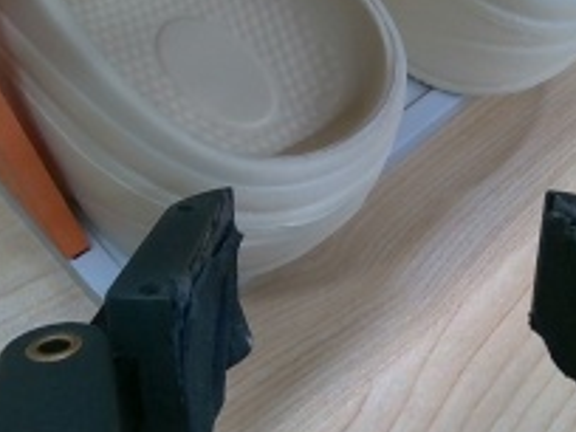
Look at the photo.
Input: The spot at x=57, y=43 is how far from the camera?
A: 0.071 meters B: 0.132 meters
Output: B
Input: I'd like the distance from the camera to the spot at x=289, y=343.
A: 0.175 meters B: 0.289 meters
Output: A
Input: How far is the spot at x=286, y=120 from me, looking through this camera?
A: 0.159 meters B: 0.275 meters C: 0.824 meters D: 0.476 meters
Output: A
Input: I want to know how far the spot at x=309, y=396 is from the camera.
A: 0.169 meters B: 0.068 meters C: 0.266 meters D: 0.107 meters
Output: A
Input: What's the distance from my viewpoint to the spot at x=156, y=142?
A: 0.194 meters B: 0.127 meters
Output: B
